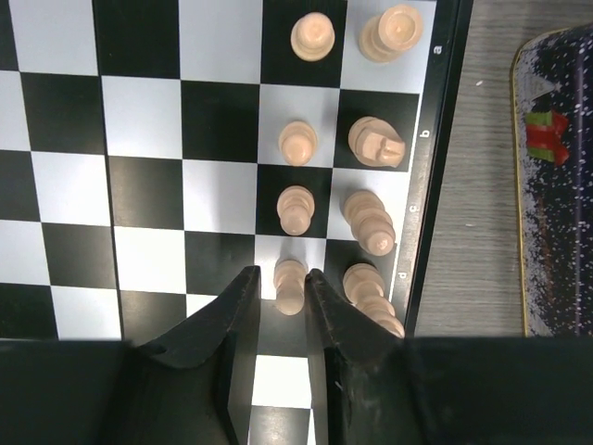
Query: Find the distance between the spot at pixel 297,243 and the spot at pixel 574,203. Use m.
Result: Just about 0.11 metres.
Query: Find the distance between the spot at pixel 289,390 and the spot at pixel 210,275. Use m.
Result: Just about 0.07 metres.
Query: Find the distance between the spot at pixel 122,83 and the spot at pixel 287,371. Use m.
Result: Just about 0.15 metres.
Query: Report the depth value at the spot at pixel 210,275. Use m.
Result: 0.18 metres.
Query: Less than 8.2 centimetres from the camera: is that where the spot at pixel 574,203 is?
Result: Nope
